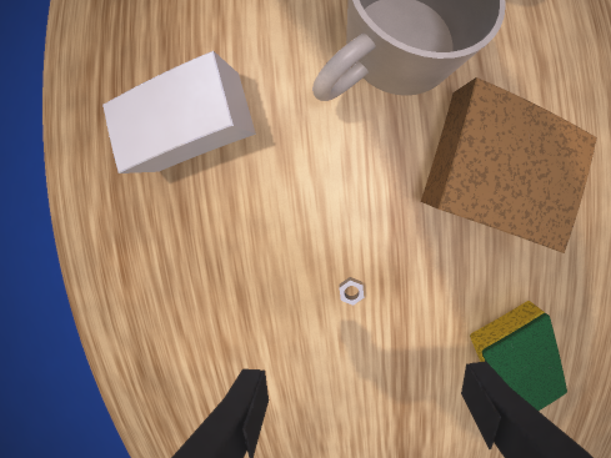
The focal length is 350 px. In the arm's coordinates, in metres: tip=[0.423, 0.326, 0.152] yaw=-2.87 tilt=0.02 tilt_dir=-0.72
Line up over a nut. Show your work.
Nut: at (356, 296)
Going straight down, the gripper lands at: (355, 283)
Offset right in the picture ≈ 0.001 m
Offset up in the picture ≈ -0.008 m
Picture right, in the arm's axes = (cos(yaw), sin(yaw)) = (cos(-2.87), sin(-2.87)) = (-0.963, -0.268)
Picture up, in the arm's axes = (-sin(yaw), cos(yaw)) = (0.268, -0.963)
Move = offset right × picture right + offset up × picture up = 0.001 × (-0.963, -0.268) + (-0.008) × (0.268, -0.963) = (-0.003, 0.007) m
New position = tip + move = (0.423, 0.326) + (-0.003, 0.007) = (0.420, 0.333) m
Length of the move = √((-0.003)² + 0.007²) = 0.008 m
Lined up to begin with (within 0.02 m)? 0.008 < 0.02, so yes
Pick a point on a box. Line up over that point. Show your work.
Box: at (510, 165)
Going straight down, the gripper lands at: (355, 283)
Offset right in the picture ≈ 0.090 m
Offset up in the picture ≈ 0.083 m
Picture right, in the arm's axes = (cos(yaw), sin(yaw)) = (cos(-2.87), sin(-2.87)) = (-0.963, -0.268)
Picture up, in the arm's axes = (-sin(yaw), cos(yaw)) = (0.268, -0.963)
Move = offset right × picture right + offset up × picture up = 0.090 × (-0.963, -0.268) + 0.083 × (0.268, -0.963) = (-0.064, -0.104) m
New position = tip + move = (0.423, 0.326) + (-0.064, -0.104) = (0.359, 0.222) m
Length of the move = √((-0.064)² + (-0.104)²) = 0.122 m
Lined up to begin with (within 0.02 m)? 0.122 ≥ 0.02, so no
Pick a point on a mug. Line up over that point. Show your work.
Mug: at (416, 9)
Going straight down, the gripper lands at: (355, 283)
Offset right in the picture ≈ 0.046 m
Offset up in the picture ≈ 0.195 m
Picture right, in the arm's axes = (cos(yaw), sin(yaw)) = (cos(-2.87), sin(-2.87)) = (-0.963, -0.268)
Picture up, in the arm's axes = (-sin(yaw), cos(yaw)) = (0.268, -0.963)
Move = offset right × picture right + offset up × picture up = 0.046 × (-0.963, -0.268) + 0.195 × (0.268, -0.963) = (0.008, -0.200) m
New position = tip + move = (0.423, 0.326) + (0.008, -0.200) = (0.431, 0.126) m
Length of the move = √(0.008² + (-0.200)²) = 0.200 m
Lined up to begin with (within 0.02 m)? 0.200 ≥ 0.02, so no
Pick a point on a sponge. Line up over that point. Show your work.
Sponge: at (524, 353)
Going straight down, the gripper lands at: (355, 283)
Offset right in the picture ≈ 0.122 m
Offset up in the picture ≈ -0.049 m
Picture right, in the arm's axes = (cos(yaw), sin(yaw)) = (cos(-2.87), sin(-2.87)) = (-0.963, -0.268)
Picture up, in the arm's axes = (-sin(yaw), cos(yaw)) = (0.268, -0.963)
Move = offset right × picture right + offset up × picture up = 0.122 × (-0.963, -0.268) + (-0.049) × (0.268, -0.963) = (-0.131, 0.014) m
New position = tip + move = (0.423, 0.326) + (-0.131, 0.014) = (0.292, 0.340) m
Length of the move = √((-0.131)² + 0.014²) = 0.132 m
Lined up to begin with (within 0.02 m)? 0.132 ≥ 0.02, so no
